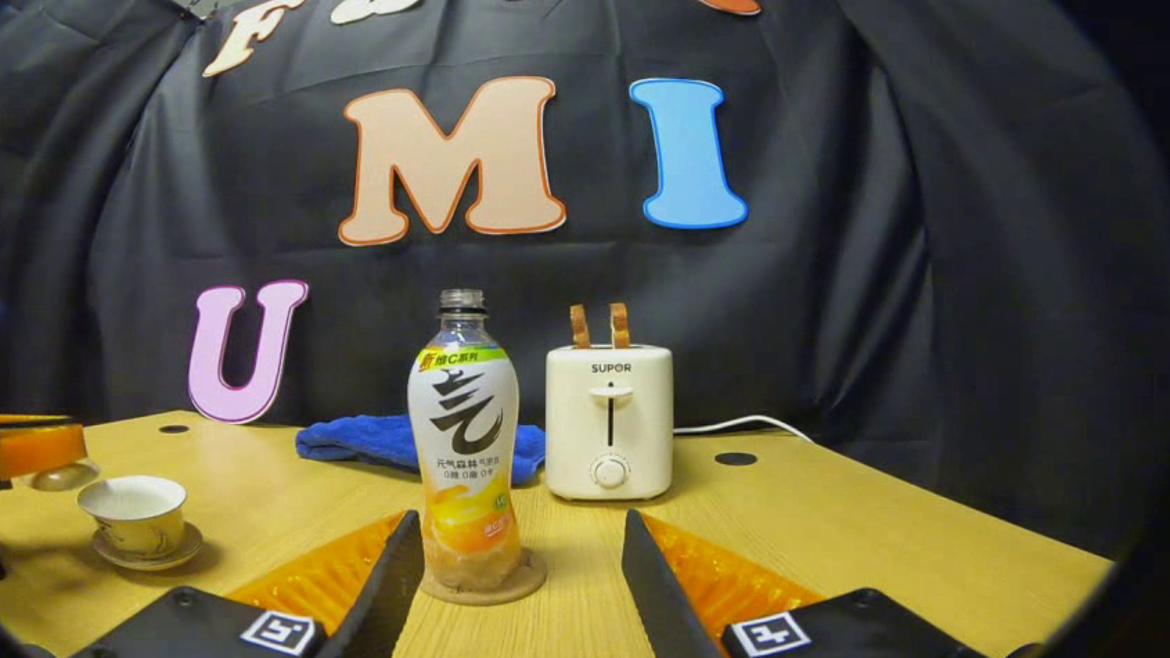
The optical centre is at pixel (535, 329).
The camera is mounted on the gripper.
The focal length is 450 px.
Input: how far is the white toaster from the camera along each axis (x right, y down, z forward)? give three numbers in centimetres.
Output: (7.1, 6.0, 41.1)
